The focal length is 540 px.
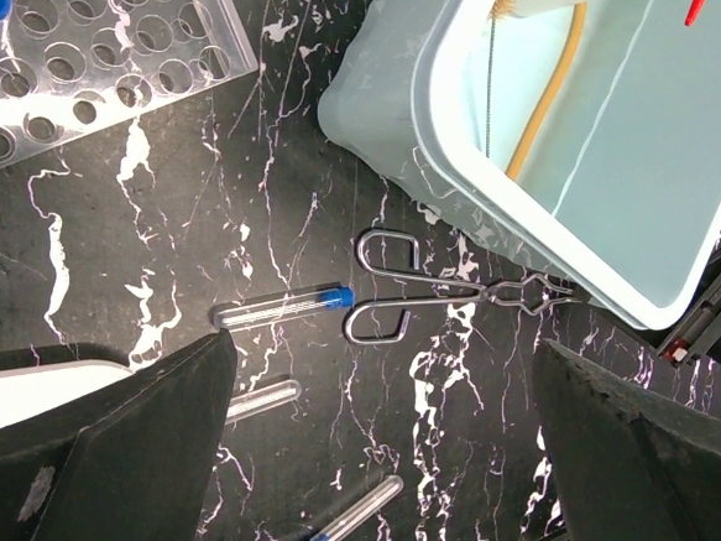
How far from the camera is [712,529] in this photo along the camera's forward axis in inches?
2.48

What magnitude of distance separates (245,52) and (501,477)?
39.2 centimetres

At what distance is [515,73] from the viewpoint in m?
0.38

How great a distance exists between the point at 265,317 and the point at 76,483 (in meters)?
0.24

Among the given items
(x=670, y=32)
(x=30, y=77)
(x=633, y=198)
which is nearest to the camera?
(x=30, y=77)

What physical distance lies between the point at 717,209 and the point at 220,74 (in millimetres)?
275

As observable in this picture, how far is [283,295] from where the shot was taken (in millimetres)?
322

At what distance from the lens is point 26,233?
0.823ft

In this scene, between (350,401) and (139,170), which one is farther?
(350,401)

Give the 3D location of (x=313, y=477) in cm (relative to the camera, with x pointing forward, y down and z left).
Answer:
(35.7, 13.8, 3.1)

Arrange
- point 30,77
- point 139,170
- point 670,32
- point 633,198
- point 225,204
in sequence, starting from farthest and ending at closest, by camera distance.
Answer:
1. point 670,32
2. point 633,198
3. point 225,204
4. point 139,170
5. point 30,77

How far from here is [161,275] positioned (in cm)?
28.4

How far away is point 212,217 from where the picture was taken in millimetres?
292

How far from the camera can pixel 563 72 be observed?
395 mm

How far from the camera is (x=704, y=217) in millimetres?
289

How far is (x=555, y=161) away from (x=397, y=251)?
13.7 cm

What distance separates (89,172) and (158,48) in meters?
0.07

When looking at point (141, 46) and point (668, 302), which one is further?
point (668, 302)

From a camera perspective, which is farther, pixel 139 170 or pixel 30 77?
pixel 139 170

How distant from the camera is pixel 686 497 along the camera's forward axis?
6.9 centimetres

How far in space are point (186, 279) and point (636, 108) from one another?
0.31 m

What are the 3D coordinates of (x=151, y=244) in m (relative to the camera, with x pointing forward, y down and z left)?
(0.279, -0.013, 0.107)

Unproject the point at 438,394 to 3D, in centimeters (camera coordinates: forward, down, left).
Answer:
(40.2, 9.4, -6.0)
